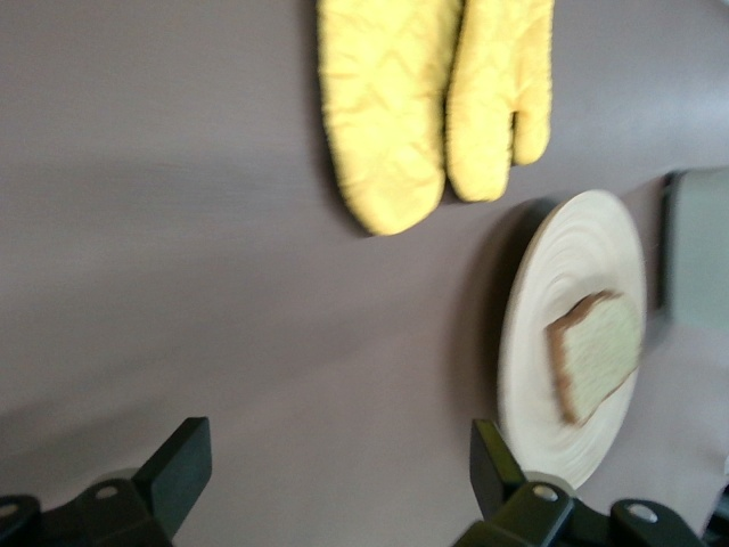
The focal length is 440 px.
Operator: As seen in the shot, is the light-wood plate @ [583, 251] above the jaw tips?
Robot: yes
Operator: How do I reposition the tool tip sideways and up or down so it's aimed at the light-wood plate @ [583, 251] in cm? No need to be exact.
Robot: 24 centimeters to the right / 6 centimeters up
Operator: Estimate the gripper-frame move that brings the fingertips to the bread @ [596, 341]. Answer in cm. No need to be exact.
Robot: 25 centimeters to the right / 3 centimeters down / 30 centimeters forward
